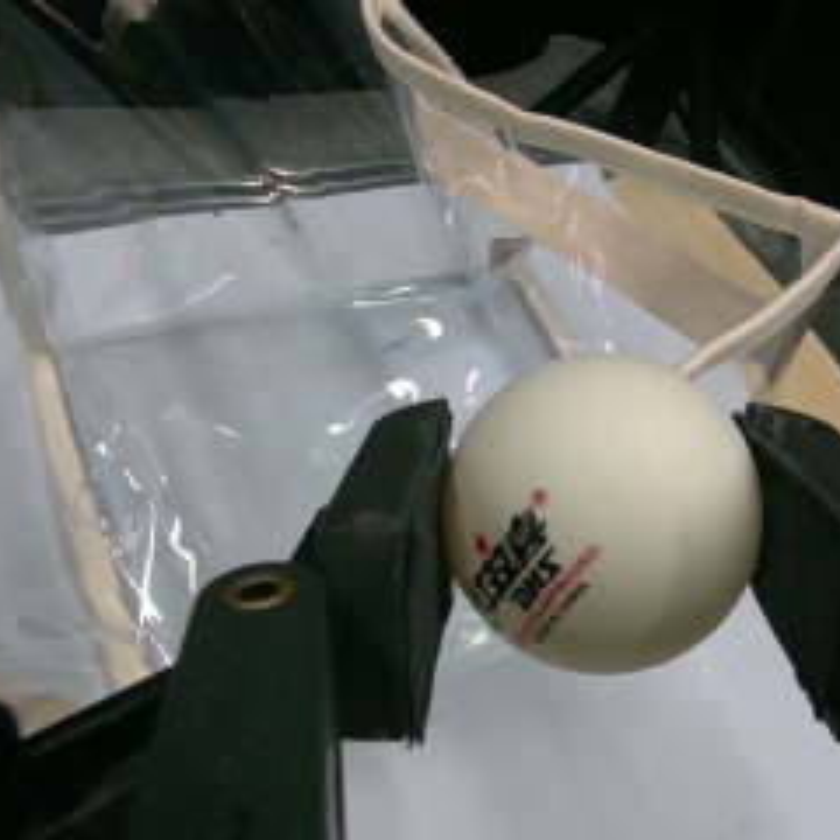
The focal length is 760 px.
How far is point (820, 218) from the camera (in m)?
0.20
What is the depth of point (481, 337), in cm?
41.0
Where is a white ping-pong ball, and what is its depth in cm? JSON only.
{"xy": [600, 491], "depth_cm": 7.6}
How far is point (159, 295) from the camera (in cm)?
36.5
